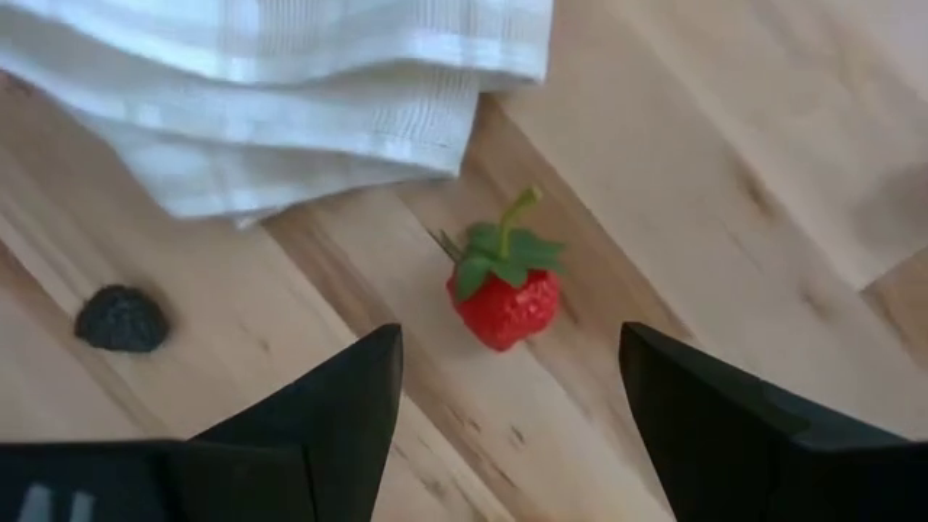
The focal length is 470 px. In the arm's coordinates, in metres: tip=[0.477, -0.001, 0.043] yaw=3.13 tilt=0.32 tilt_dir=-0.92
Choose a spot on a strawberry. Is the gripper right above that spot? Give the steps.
Strawberry: at (503, 296)
Where the gripper would land: (525, 322)
Error right in the picture: about -0.006 m
Error up in the picture: about 0.008 m
Picture right, in the arm's axes = (cos(yaw), sin(yaw)) = (cos(3.13), sin(3.13)) = (-1.000, 0.012)
Picture up, in the arm's axes = (-sin(yaw), cos(yaw)) = (-0.012, -1.000)
Move = error right * picture right + error up * picture up = -0.006 * (-1.000, 0.012) + 0.008 * (-0.012, -1.000) = (0.006, -0.008) m
New position = tip + move = (0.477, -0.001) + (0.006, -0.008) = (0.483, -0.009) m
Distance to move = sqrt(0.006^2 + (-0.008)^2) = 0.010 m
Lined up (within 0.02 m)? 0.010 < 0.02, so yes
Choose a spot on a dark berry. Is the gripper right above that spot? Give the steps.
Dark berry: at (122, 319)
Where the gripper would land: (525, 322)
Error right in the picture: about -0.140 m
Error up in the picture: about -0.008 m
Picture right, in the arm's axes = (cos(yaw), sin(yaw)) = (cos(3.13), sin(3.13)) = (-1.000, 0.012)
Picture up, in the arm's axes = (-sin(yaw), cos(yaw)) = (-0.012, -1.000)
Move = error right * picture right + error up * picture up = -0.140 * (-1.000, 0.012) + (-0.008) * (-0.012, -1.000) = (0.140, 0.006) m
New position = tip + move = (0.477, -0.001) + (0.140, 0.006) = (0.617, 0.005) m
Distance to move = sqrt(0.140^2 + 0.006^2) = 0.140 m
Lined up (within 0.02 m)? 0.140 >= 0.02, so no
